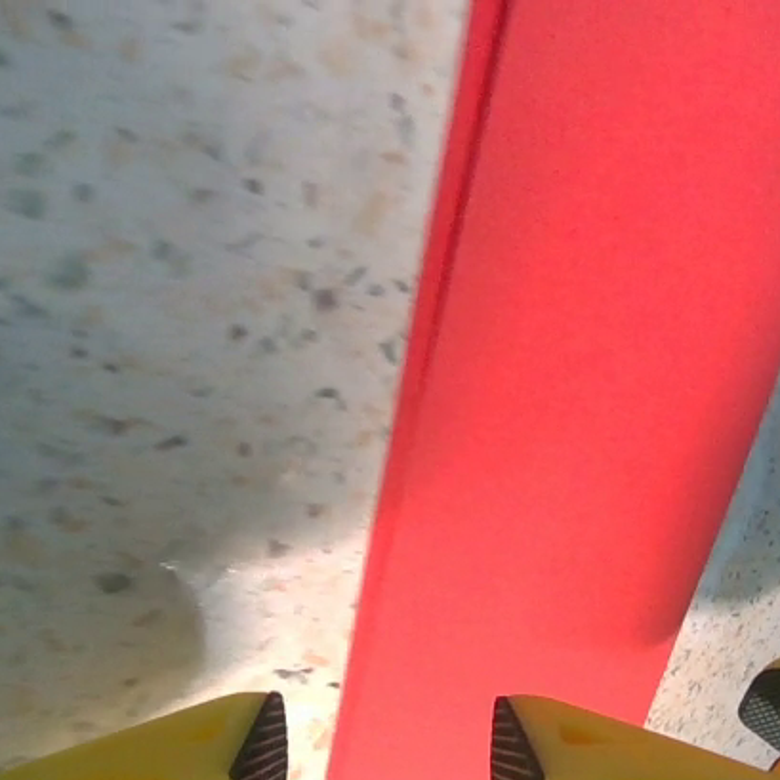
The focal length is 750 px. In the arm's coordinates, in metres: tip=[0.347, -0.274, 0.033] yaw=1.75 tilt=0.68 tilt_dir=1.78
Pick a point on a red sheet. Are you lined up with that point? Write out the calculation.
Red sheet: at (651, 153)
Spot straight below the gripper: (300, 645)
Offset right in the picture: about 0.065 m
Offset up in the picture: about 0.063 m
Picture right, in the arm's axes = (cos(yaw), sin(yaw)) = (cos(1.75), sin(1.75)) = (-0.178, 0.984)
Picture up, in the arm's axes = (-sin(yaw), cos(yaw)) = (-0.984, -0.178)
Move = offset right * picture right + offset up * picture up = 0.065 * (-0.178, 0.984) + 0.063 * (-0.984, -0.178) = (-0.074, 0.053) m
Goal = tip + move = (0.347, -0.274) + (-0.074, 0.053) = (0.273, -0.221) m
Length of the move = sqrt((-0.074)^2 + 0.053^2) = 0.091 m
Lined up (within 0.02 m)? 0.091 >= 0.02, so no
